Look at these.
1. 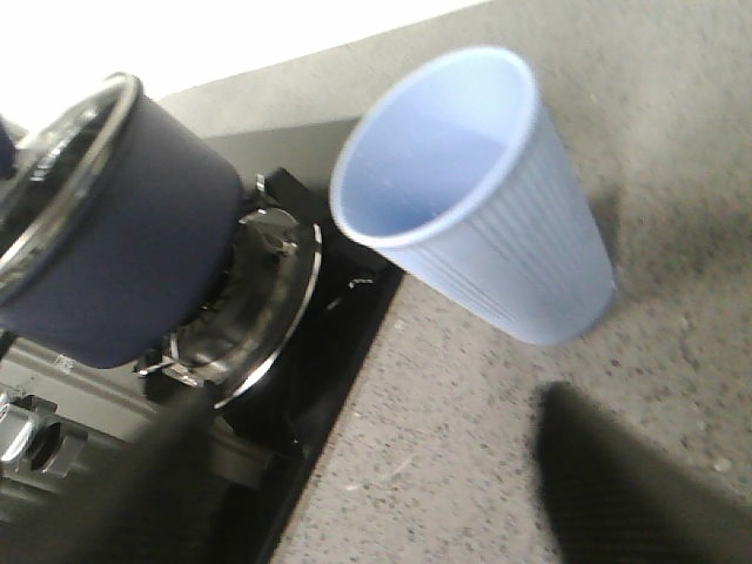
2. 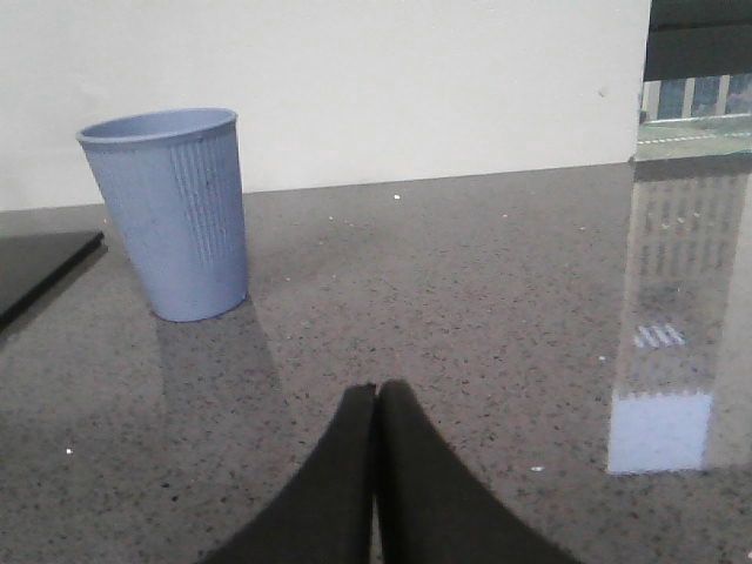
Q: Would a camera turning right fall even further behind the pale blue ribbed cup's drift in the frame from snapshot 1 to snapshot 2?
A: Yes.
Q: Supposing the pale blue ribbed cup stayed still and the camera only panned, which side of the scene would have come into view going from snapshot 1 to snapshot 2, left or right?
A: Right.
